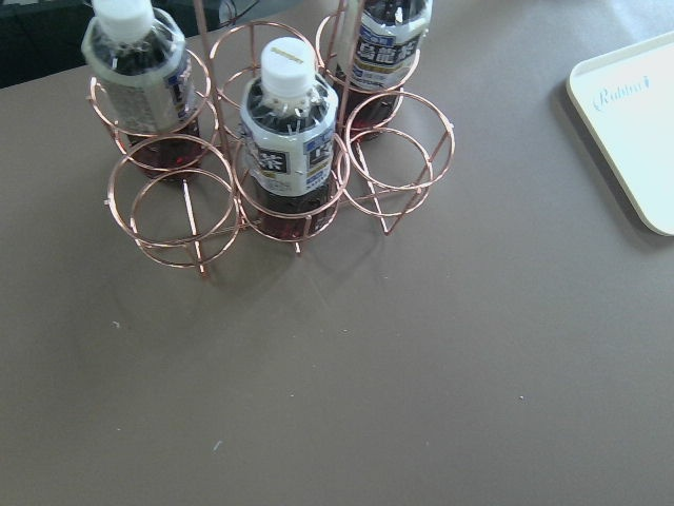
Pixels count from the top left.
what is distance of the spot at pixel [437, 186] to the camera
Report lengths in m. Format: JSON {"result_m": 0.514}
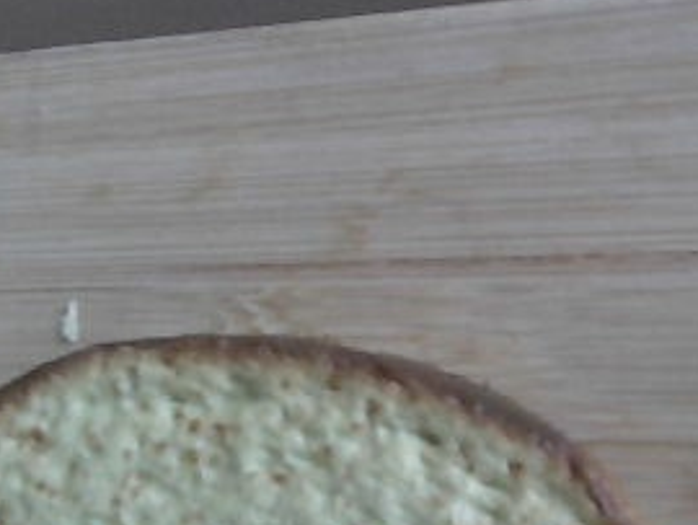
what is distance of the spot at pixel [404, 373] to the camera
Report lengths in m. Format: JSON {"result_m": 0.158}
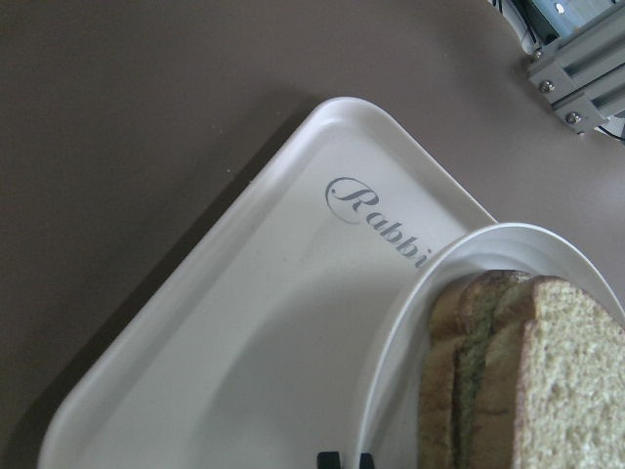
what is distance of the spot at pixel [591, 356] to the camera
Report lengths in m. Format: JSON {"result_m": 0.165}
